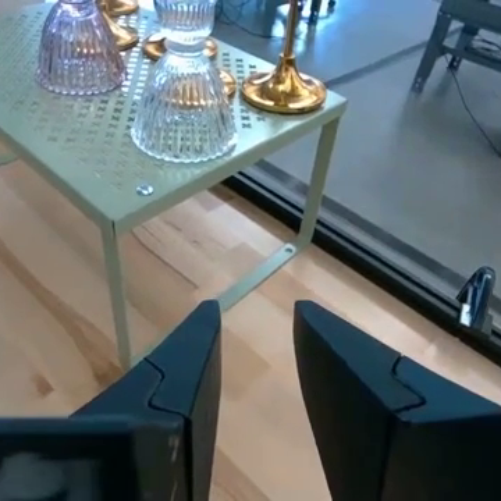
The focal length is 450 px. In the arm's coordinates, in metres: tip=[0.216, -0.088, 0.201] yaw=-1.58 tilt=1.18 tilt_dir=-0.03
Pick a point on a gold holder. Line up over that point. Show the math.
Gold holder: at (283, 91)
Going straight down, the gripper lands: below the image
Error right in the image ≈ 0.036 m
Error up in the image ≈ 0.254 m
Image right, in the arm's axes = (cos(yaw), sin(yaw)) = (cos(-1.58), sin(-1.58)) = (-0.009, -1.000)
Image up, in the arm's axes = (-sin(yaw), cos(yaw)) = (1.000, -0.009)
Move = error right × image right + error up × image up = 0.036 × (-0.009, -1.000) + 0.254 × (1.000, -0.009) = (0.254, -0.038) m
New position = tip + move = (0.216, -0.088) + (0.254, -0.038) = (0.470, -0.126) m
Length of the move = √(0.254² + (-0.038)²) = 0.257 m
Lined up to begin with (within 0.02 m)? 0.257 ≥ 0.02, so no
